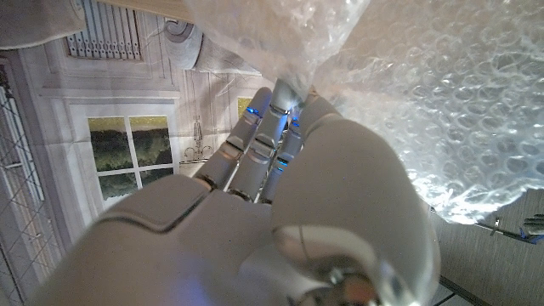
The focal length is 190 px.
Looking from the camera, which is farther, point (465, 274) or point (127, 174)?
point (465, 274)

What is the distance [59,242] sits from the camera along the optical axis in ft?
1.50

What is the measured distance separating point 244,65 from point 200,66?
12.0 cm

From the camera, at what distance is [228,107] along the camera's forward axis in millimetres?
535

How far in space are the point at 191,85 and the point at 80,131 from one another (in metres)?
0.27

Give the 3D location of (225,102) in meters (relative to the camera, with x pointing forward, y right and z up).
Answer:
(0.533, -0.140, 0.150)

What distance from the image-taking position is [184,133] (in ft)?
1.71

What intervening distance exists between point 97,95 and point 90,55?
79 millimetres

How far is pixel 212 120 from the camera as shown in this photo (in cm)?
52.8

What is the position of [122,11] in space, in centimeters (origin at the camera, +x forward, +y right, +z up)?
(42.6, -34.3, 30.9)

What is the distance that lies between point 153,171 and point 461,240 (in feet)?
7.46

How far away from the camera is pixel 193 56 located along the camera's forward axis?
0.50m

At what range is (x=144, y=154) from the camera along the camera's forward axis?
1.622ft

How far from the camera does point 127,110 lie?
1.510 feet

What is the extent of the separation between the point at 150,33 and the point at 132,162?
29.7cm

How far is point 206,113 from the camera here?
52.8cm

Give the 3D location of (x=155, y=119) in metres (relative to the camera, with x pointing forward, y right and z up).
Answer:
(0.489, -0.311, 0.097)

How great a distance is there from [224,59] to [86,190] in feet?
1.51

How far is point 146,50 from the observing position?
457 mm

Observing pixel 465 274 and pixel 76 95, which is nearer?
pixel 76 95

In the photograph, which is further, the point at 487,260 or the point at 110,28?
the point at 487,260
